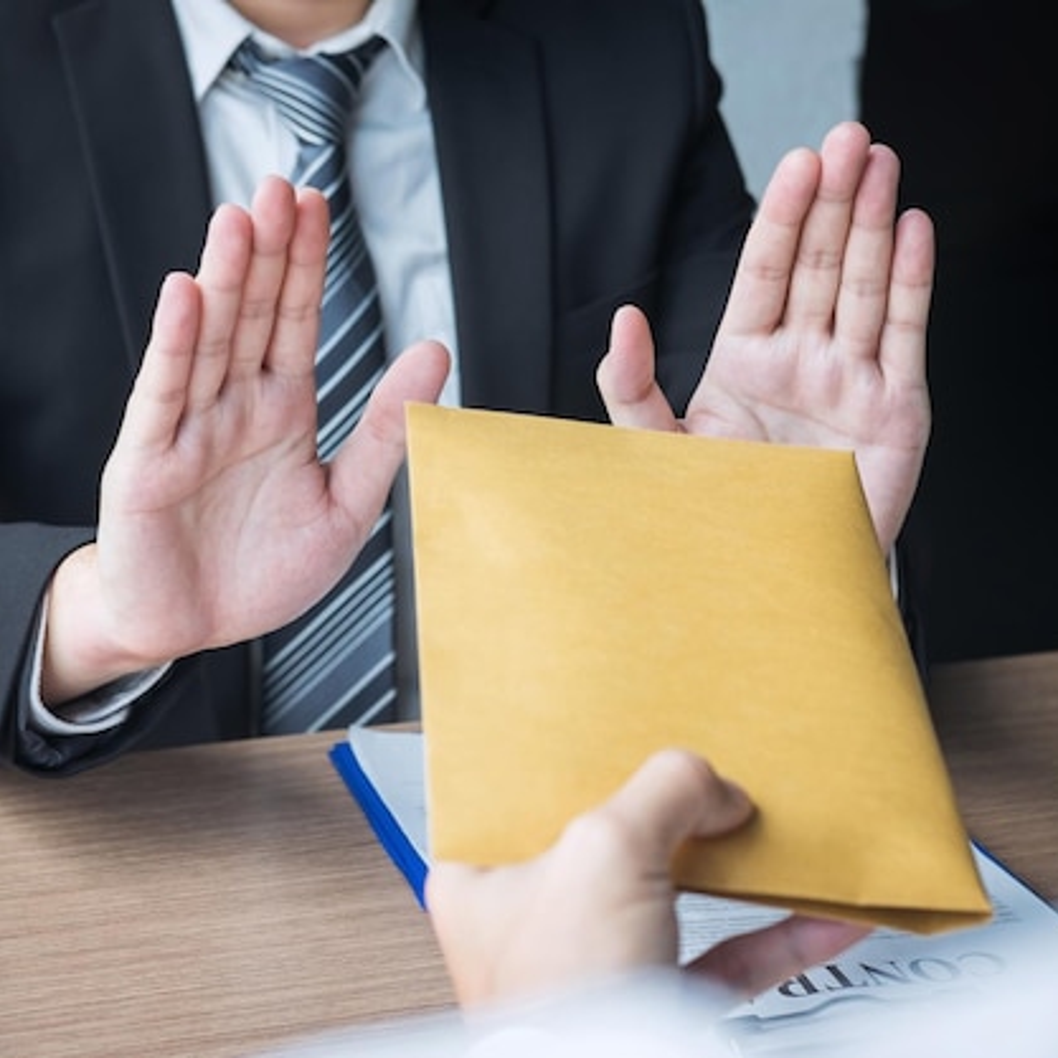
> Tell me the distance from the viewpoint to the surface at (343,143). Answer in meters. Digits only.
1.43
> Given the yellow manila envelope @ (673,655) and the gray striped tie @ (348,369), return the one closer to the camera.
yellow manila envelope
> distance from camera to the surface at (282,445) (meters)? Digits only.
1.06
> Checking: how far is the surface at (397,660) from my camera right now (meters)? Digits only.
1.43
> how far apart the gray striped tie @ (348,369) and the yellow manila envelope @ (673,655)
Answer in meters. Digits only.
0.60
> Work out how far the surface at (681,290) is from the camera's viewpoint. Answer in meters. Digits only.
1.53
